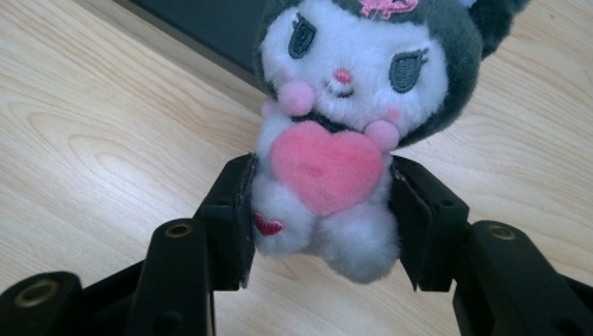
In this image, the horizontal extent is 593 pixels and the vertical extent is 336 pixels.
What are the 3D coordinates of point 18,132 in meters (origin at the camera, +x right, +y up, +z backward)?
(-0.180, 0.023, -0.196)

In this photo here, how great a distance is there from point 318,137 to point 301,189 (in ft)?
0.043

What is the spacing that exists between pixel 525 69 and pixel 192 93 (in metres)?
0.236

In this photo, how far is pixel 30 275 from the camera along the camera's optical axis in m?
0.191

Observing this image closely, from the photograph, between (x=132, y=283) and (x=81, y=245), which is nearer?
(x=132, y=283)

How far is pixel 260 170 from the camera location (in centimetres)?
8.6

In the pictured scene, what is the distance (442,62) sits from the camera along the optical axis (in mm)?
72

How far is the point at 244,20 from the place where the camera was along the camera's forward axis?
20.6 cm

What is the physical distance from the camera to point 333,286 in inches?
7.89

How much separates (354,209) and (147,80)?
0.601 ft

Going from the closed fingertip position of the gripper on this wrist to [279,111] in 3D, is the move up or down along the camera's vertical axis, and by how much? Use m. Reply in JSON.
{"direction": "up", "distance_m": 0.022}

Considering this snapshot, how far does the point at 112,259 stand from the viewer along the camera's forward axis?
0.636ft

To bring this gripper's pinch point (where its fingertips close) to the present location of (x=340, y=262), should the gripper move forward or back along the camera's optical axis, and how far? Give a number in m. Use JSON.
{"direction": "back", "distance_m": 0.036}

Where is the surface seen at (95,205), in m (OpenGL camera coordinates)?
(-0.130, -0.024, -0.195)

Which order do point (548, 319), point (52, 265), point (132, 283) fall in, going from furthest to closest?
point (52, 265) → point (132, 283) → point (548, 319)

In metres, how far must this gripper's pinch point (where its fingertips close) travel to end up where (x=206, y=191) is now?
0.111

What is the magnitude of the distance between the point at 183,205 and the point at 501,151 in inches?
8.70

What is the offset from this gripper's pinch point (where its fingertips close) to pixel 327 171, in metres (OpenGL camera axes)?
(-0.001, 0.006, 0.040)

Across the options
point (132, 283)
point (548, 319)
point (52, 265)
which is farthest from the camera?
point (52, 265)

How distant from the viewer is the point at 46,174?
19.5 cm

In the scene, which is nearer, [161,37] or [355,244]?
[355,244]

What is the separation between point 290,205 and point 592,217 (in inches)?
9.96

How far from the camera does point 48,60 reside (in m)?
0.200

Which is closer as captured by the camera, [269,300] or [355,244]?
[355,244]

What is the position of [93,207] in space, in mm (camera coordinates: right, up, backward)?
(-131, -26, -195)

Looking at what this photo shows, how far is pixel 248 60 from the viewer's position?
0.204 metres

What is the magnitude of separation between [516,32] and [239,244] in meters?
0.253
